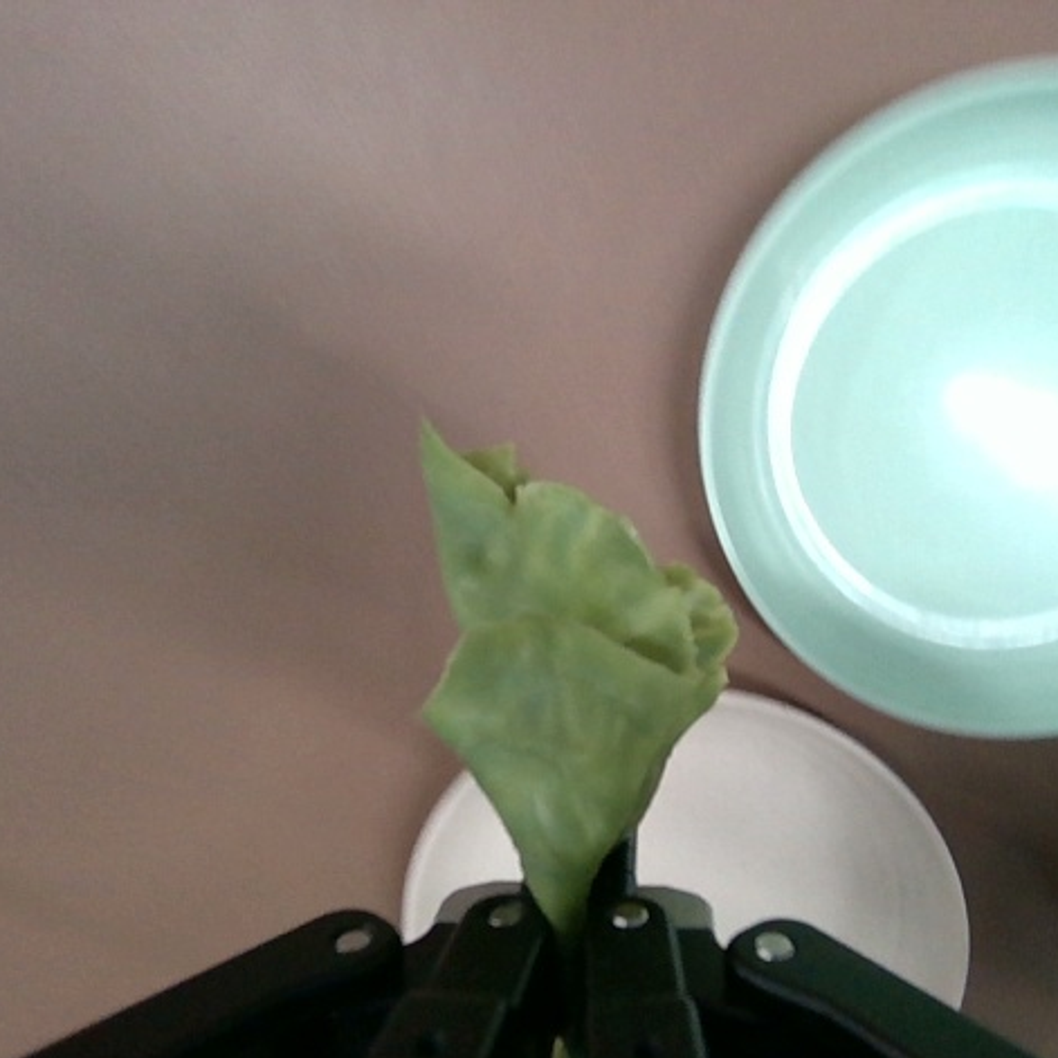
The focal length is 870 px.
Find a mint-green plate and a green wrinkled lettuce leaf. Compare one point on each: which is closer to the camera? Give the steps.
Mint-green plate: at (1029, 371), depth ≈ 27.2 cm
Green wrinkled lettuce leaf: at (589, 652), depth ≈ 12.6 cm
Depths: 12.6 < 27.2
Answer: green wrinkled lettuce leaf
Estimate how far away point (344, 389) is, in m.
0.294
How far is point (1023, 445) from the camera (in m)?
0.276
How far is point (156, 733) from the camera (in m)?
0.326
